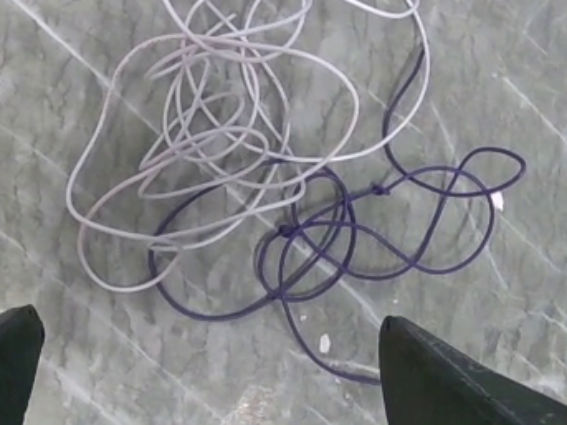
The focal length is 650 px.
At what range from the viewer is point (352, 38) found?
0.30 meters

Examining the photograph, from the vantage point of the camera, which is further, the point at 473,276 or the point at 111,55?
the point at 473,276

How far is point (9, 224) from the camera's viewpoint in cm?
25.2

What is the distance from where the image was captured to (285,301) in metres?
0.28

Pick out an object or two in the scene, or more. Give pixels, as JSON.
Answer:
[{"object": "pale grey-white wire", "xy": [219, 124]}, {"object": "dark purple wire", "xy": [351, 248]}]

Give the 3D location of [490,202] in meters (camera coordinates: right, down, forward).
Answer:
(0.096, -0.004, 0.311)

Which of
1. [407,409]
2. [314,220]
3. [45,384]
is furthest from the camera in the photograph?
[314,220]

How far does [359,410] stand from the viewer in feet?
0.95

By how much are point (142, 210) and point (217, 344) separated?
0.213 ft

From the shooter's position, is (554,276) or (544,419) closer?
(544,419)

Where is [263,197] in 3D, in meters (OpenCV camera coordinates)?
(-0.009, -0.006, 0.282)

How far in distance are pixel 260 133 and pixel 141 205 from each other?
0.198 ft

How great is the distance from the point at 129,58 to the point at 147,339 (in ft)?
0.39

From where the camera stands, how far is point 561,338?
31.9 centimetres

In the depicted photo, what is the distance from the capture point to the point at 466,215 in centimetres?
30.9

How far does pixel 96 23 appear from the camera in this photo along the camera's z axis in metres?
0.27

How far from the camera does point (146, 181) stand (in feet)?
0.88

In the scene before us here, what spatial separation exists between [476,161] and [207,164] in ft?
0.42
